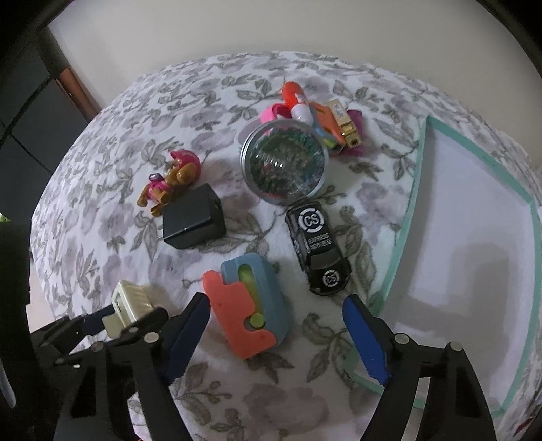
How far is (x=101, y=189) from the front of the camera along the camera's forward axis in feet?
0.770

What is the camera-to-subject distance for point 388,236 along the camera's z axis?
0.156 meters

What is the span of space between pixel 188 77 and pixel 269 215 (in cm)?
42.5

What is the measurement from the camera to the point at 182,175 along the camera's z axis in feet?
0.570

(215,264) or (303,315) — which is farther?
(215,264)

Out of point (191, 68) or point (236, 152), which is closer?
point (236, 152)

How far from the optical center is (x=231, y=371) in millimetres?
133

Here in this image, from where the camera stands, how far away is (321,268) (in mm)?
138

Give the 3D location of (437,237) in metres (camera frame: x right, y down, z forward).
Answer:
(0.146, -0.002, 0.145)

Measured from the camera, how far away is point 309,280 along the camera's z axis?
141mm

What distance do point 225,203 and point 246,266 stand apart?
0.070 metres

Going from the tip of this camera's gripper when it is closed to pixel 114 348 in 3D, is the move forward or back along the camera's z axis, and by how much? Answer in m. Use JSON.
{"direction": "back", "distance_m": 0.068}

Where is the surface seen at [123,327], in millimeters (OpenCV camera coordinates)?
(-139, 82, 141)

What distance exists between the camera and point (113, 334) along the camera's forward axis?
131mm

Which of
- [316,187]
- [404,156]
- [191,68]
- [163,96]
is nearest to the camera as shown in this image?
[316,187]

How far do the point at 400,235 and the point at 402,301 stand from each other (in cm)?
5.3

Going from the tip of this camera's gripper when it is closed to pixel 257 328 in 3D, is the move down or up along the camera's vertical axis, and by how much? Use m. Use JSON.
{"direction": "down", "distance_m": 0.023}

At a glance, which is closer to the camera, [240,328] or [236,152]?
[240,328]

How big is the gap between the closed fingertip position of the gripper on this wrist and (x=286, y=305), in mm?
24

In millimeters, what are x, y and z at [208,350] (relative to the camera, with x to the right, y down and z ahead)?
(-52, 87, 141)

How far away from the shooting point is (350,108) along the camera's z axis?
0.218 meters

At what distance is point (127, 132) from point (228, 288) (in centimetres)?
37.2

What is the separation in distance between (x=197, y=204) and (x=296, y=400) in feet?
0.560

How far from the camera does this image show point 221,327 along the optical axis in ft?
0.435

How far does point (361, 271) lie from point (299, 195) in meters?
0.077

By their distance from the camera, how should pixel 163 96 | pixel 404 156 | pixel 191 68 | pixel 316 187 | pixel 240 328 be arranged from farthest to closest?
pixel 191 68 → pixel 163 96 → pixel 404 156 → pixel 316 187 → pixel 240 328

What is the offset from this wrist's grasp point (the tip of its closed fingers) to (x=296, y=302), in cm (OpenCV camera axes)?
(1.5, 1.0, 1.8)
